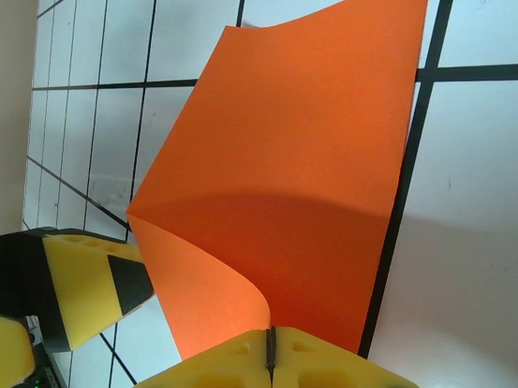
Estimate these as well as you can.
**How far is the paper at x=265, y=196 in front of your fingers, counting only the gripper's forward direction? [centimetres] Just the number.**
5.9

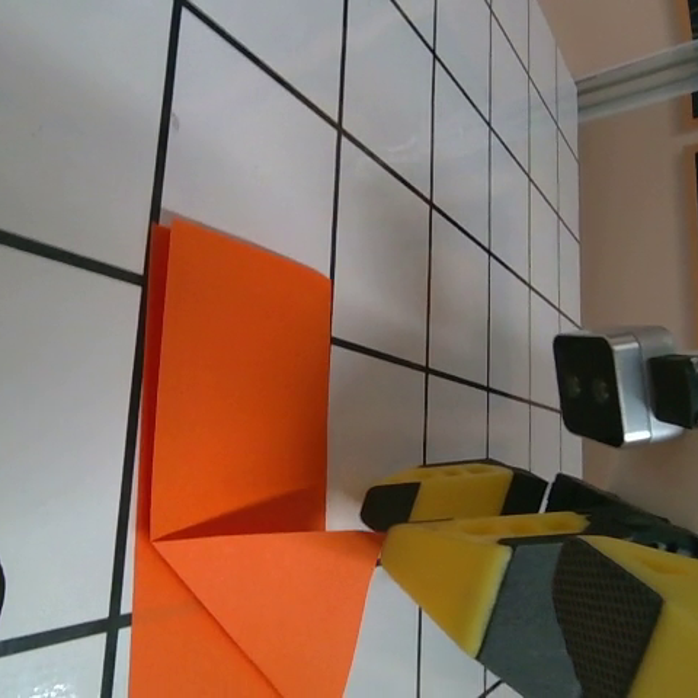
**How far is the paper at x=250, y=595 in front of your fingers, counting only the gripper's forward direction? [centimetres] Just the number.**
7.3

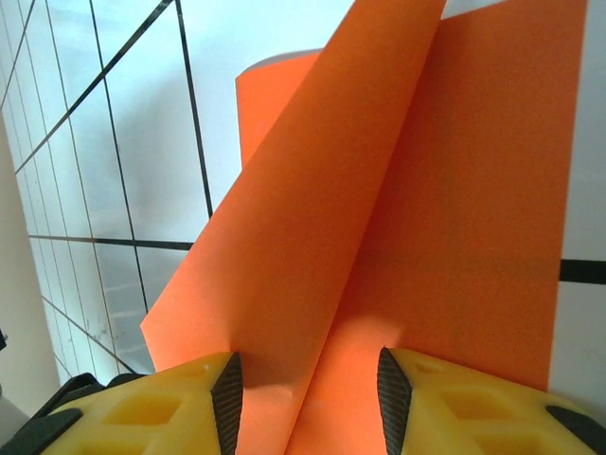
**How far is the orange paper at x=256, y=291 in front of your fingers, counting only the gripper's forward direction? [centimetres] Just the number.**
0.8

